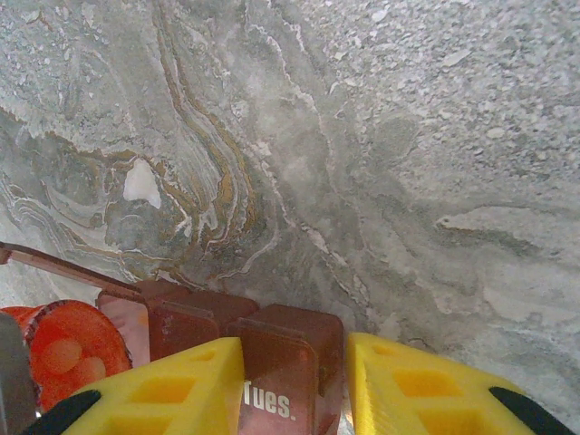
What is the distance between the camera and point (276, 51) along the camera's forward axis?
106 mm

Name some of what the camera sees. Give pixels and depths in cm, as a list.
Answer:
- pill box (283, 355): 8.8 cm

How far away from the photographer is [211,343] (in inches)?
3.32

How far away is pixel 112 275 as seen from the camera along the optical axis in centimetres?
15.2

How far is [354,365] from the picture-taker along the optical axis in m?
0.083

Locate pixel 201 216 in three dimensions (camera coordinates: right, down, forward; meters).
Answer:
(-0.032, -0.001, 0.126)

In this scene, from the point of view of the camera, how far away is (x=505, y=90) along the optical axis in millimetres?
80

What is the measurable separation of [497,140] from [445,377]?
2.13 inches

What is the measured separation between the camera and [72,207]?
6.37 inches

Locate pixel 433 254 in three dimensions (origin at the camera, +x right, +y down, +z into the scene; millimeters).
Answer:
(36, 9, 90)

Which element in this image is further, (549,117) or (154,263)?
(154,263)

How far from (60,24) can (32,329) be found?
0.444 ft

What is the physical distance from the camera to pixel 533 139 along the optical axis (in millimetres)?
78

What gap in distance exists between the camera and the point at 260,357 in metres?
0.092

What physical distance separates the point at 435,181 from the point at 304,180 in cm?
3.7

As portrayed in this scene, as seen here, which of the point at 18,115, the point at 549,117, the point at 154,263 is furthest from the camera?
the point at 18,115

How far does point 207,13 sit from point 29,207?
138 mm

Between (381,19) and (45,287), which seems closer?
(381,19)
